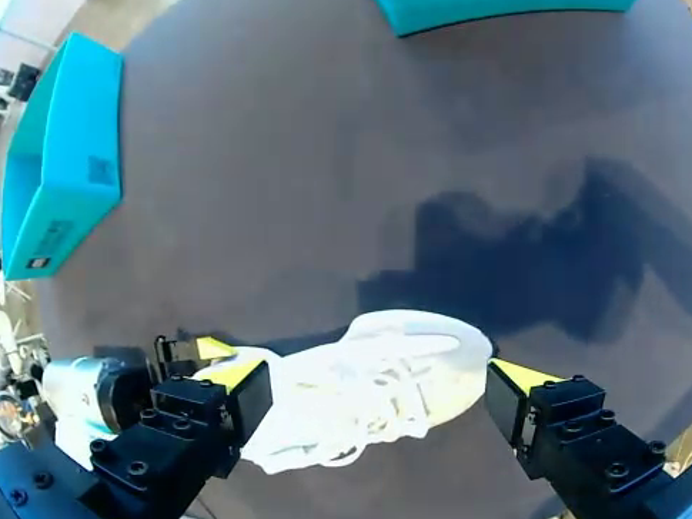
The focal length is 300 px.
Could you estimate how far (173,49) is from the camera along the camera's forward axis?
31.1 centimetres

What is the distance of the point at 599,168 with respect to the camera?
0.20m

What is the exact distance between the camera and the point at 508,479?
0.787 feet

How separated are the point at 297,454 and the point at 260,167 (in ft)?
0.84

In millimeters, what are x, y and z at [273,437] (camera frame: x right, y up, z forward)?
(-59, -134, 196)

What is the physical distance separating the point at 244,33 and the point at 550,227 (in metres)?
0.41

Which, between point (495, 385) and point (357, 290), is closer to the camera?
point (495, 385)

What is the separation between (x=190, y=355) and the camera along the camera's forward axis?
0.27m

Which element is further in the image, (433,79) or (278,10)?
(278,10)

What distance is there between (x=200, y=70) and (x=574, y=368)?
55.2 cm

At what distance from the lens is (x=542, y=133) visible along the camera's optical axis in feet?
0.71

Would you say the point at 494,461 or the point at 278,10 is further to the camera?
the point at 278,10

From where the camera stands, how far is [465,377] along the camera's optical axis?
18.4cm

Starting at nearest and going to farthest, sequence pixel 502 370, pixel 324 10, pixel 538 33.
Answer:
pixel 502 370 < pixel 538 33 < pixel 324 10

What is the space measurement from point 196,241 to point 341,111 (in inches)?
8.07

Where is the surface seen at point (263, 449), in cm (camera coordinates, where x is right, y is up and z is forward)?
(-6.9, -14.8, 19.6)

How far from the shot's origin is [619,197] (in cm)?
20.1

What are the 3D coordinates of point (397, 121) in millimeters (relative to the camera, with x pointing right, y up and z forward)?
(44, 125, 249)

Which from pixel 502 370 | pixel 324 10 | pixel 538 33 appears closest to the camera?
pixel 502 370

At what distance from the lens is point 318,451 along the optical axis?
18.5 centimetres

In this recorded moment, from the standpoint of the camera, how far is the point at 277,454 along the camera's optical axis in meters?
0.19

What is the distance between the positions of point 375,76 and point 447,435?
364 millimetres

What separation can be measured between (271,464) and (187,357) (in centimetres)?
15.1
